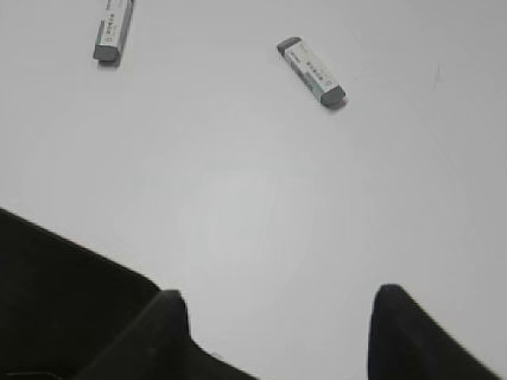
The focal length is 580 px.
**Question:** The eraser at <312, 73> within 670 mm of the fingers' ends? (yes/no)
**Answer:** Yes.

